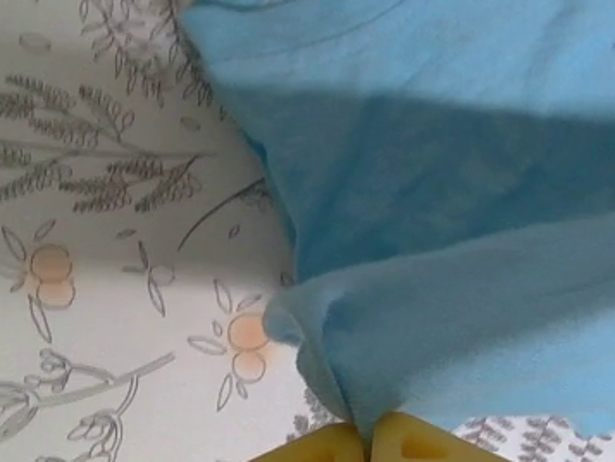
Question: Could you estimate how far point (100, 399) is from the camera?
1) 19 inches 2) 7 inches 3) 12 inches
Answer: 2

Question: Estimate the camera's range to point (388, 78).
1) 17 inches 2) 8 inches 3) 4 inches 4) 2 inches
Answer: 2

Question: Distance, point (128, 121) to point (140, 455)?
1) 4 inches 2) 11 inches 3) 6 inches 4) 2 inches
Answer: 1

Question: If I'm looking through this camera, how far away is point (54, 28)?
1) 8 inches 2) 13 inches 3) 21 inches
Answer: 1

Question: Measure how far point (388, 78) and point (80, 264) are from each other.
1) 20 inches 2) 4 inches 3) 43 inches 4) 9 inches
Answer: 2

